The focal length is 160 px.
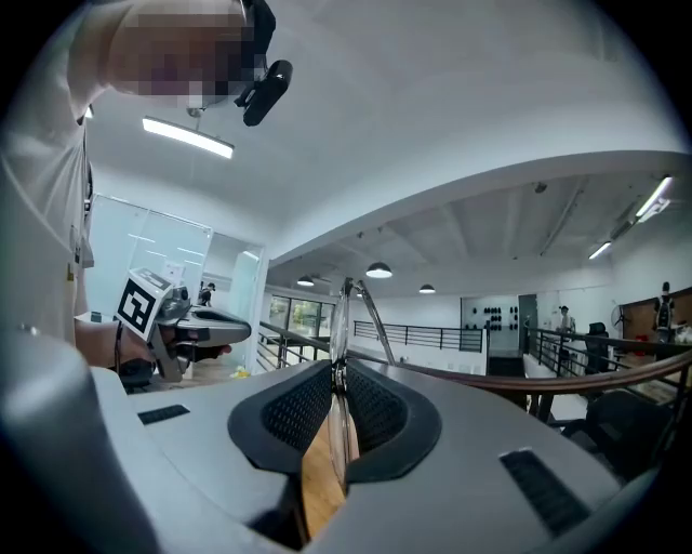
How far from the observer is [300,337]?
184.5 centimetres

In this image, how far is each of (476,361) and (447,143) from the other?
6798mm

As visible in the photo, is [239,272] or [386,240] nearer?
[239,272]

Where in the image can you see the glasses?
(344, 308)

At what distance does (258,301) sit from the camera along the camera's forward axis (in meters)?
2.682

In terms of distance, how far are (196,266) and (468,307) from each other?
852.2 cm

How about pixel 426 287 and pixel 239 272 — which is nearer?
pixel 239 272

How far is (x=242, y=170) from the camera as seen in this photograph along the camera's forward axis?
2.475m

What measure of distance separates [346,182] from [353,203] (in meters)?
0.428

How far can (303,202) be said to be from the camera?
2530 millimetres

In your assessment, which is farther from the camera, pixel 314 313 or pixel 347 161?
pixel 314 313

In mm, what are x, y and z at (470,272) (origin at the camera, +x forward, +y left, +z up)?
(5121, -4667, 210)

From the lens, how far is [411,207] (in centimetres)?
121.5

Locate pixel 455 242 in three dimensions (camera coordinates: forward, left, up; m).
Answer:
(4.342, -3.398, 1.059)

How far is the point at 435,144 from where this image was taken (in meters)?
1.017

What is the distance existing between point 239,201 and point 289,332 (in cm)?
256.1

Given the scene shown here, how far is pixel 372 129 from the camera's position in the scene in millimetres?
1666

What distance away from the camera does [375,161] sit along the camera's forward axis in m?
1.486
